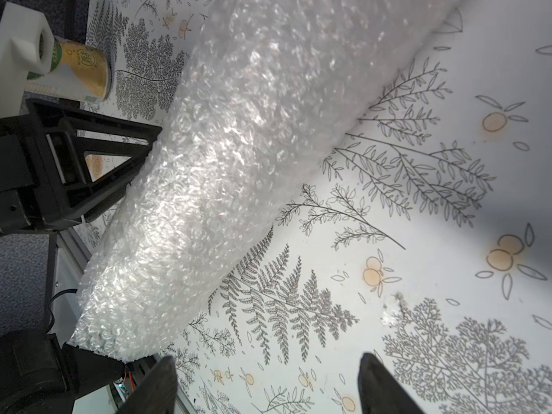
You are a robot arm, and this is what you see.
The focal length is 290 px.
Would the bubble wrap at pixel (322, 14) remain out ahead of the end effector after it moves 200 mm forward? Yes or no? -> no
Move the jaws to point at the bubble wrap at pixel (322, 14): how far each way in millimeters? Just the number. Positive means right and down. -> [21, -99]
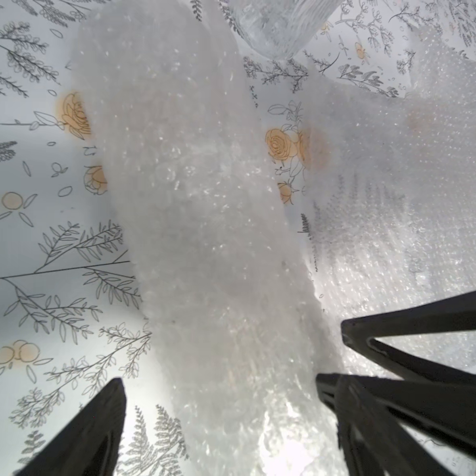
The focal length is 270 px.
Would the bubble wrap at pixel (420, 235) remain out ahead of the end effector after it moves 140 mm forward? Yes or no? -> yes
